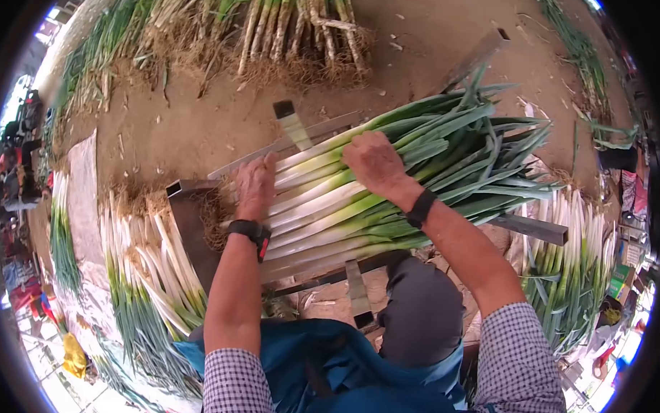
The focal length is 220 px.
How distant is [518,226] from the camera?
0.315m

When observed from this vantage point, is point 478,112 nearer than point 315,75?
Yes

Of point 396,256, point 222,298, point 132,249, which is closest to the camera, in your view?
point 222,298

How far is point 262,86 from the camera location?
0.647m

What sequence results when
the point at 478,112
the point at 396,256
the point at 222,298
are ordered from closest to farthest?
the point at 222,298 → the point at 478,112 → the point at 396,256

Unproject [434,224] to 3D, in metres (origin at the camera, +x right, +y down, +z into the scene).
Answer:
(0.161, 0.027, 0.313)

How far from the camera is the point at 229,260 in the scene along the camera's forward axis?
1.001 ft

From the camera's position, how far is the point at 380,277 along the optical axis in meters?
0.673

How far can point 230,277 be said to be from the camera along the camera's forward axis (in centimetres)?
28.3

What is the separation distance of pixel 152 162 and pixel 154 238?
1.019 ft

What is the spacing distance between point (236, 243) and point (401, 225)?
0.300 meters

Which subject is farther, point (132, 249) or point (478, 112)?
point (132, 249)

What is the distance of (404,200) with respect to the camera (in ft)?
1.139

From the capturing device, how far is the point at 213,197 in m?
0.441

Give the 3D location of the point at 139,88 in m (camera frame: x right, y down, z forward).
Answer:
(-0.880, -0.553, 0.622)

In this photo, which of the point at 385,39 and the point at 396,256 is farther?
the point at 385,39

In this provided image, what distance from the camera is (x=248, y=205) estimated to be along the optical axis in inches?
15.02

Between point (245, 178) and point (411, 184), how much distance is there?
0.315 m

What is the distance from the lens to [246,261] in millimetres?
316

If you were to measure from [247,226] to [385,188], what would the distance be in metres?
0.240

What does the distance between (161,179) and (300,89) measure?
0.636 metres

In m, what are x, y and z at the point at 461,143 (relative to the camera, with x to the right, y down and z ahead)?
(0.274, -0.131, 0.387)

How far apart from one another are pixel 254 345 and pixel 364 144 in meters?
0.360
